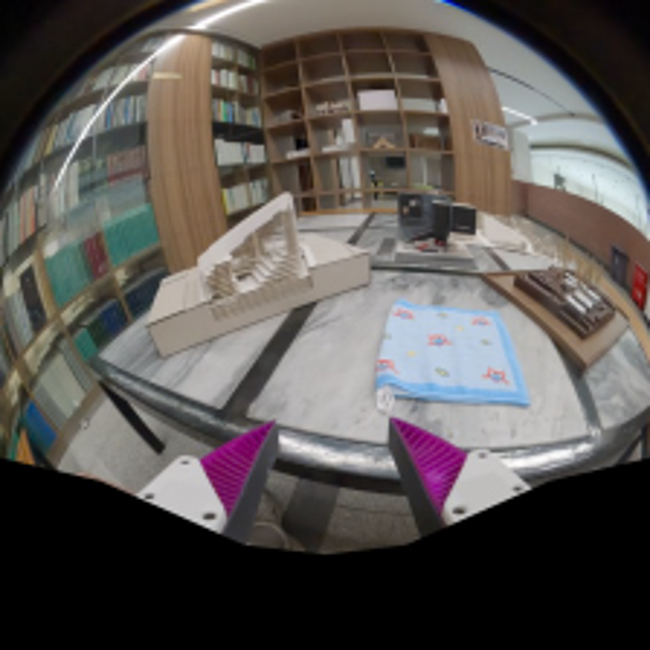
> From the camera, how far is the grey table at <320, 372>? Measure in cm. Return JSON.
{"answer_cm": 39.6}
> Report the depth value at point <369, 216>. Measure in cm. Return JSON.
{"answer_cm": 159.2}
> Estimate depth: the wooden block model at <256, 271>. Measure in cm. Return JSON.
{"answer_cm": 56.9}
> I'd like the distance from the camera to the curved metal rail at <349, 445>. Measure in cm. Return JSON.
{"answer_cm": 27.6}
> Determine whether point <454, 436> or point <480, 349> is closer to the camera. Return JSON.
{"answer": "point <454, 436>"}
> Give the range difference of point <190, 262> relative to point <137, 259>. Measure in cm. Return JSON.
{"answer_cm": 41.4}
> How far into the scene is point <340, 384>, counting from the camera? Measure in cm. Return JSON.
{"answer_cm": 37.1}
